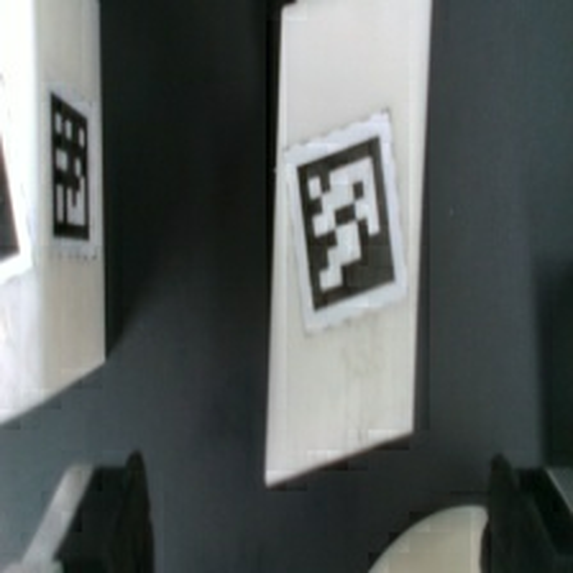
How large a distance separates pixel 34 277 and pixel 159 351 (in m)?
0.042

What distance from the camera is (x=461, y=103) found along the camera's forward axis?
0.130 metres

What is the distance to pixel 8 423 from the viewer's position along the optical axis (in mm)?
125

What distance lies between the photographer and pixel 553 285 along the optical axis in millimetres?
133

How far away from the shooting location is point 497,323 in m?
0.132

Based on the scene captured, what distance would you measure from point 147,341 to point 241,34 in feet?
0.202

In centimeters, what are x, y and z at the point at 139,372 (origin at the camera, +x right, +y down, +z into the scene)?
(-4.7, 1.6, 12.7)

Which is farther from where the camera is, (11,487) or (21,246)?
(11,487)

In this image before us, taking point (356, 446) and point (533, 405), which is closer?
point (356, 446)

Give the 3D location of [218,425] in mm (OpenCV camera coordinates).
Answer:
(-23, 26, 128)

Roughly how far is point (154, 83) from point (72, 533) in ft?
0.270

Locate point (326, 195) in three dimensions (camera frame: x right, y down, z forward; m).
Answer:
(0.008, -0.011, 0.093)

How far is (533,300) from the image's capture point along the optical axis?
0.436 ft

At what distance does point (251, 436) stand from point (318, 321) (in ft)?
0.151

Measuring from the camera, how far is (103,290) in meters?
0.125

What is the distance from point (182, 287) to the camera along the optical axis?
12.7cm

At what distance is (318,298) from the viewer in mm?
94

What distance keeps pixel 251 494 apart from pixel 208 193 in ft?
0.183

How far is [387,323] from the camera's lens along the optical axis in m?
0.094

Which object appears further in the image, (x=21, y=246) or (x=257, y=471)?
(x=257, y=471)

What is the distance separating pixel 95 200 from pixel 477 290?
4.72 inches
